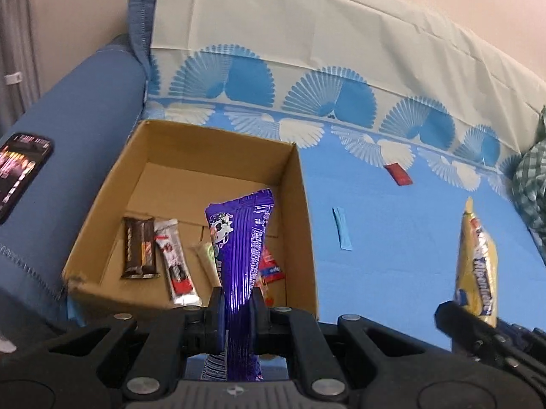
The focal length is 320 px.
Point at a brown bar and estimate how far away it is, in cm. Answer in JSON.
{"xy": [138, 247], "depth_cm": 43.0}
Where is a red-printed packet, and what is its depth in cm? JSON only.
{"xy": [269, 269], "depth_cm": 45.2}
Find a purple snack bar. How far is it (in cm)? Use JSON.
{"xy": [241, 257], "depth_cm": 14.4}
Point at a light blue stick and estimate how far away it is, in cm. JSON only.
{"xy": [342, 228], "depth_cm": 58.3}
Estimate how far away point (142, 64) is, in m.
0.680
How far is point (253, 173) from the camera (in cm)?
57.9
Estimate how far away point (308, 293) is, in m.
0.351
